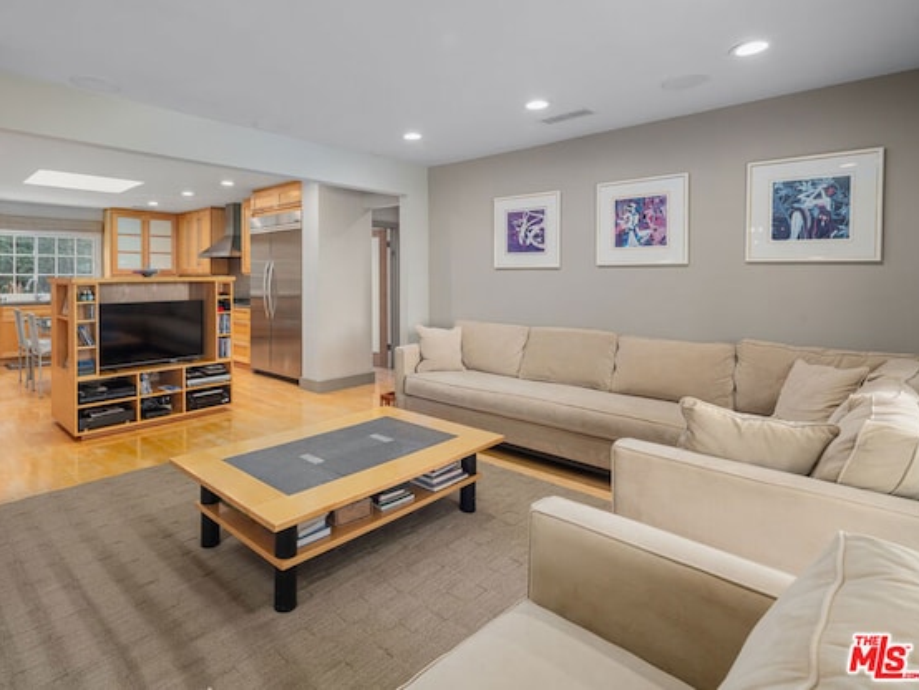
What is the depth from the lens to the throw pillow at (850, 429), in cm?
173.0
